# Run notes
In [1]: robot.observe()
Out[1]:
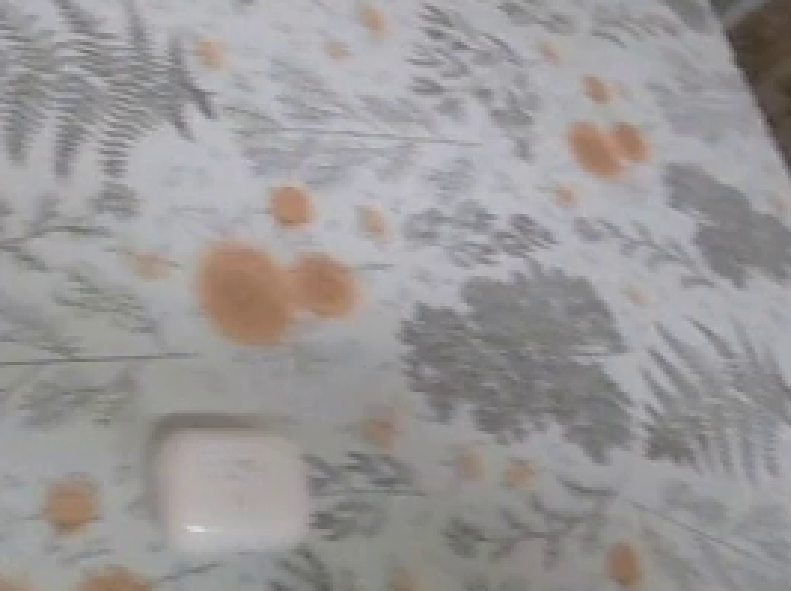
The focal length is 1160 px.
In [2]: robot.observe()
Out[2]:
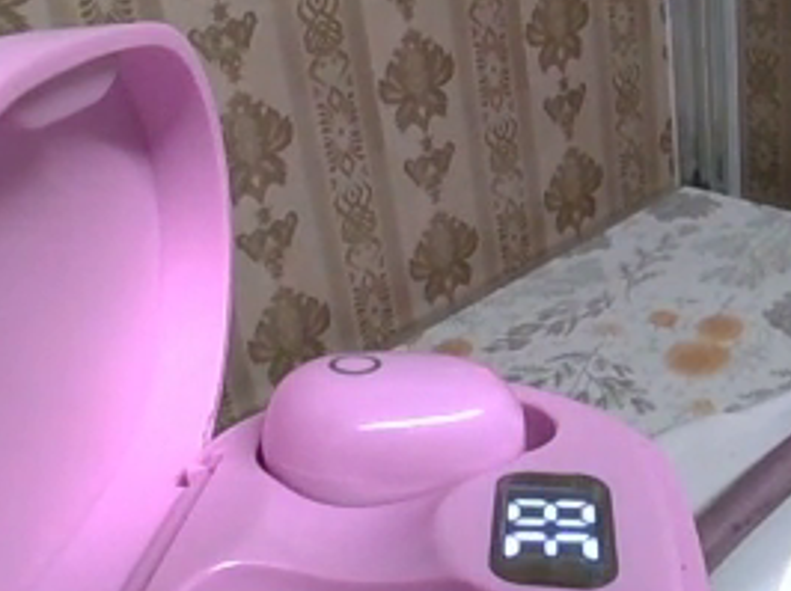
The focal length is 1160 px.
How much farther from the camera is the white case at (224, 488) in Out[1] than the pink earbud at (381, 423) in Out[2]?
0.308 m
